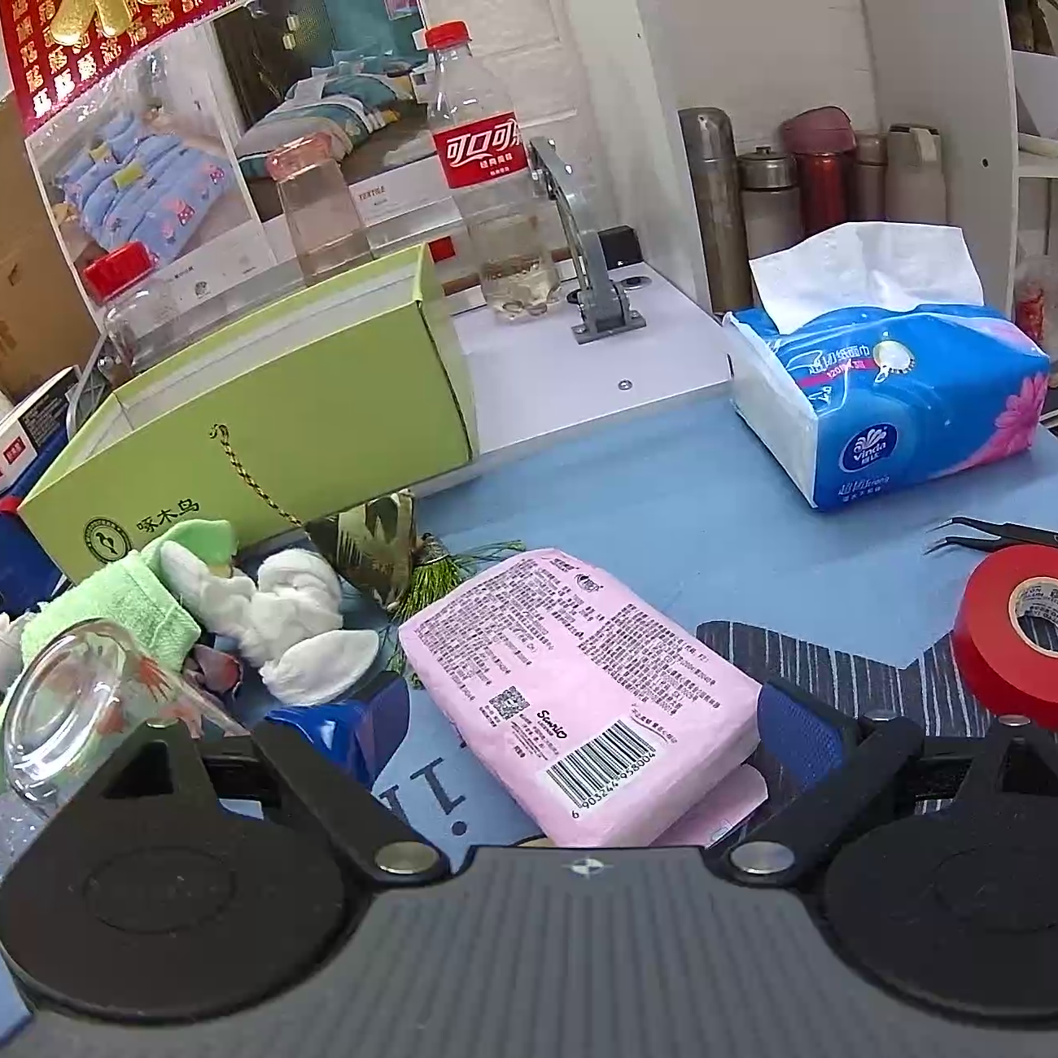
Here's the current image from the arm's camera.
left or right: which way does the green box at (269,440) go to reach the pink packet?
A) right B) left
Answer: A)
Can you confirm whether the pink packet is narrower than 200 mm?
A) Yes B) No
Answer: A)
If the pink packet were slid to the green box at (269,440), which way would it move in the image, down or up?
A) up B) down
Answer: A)
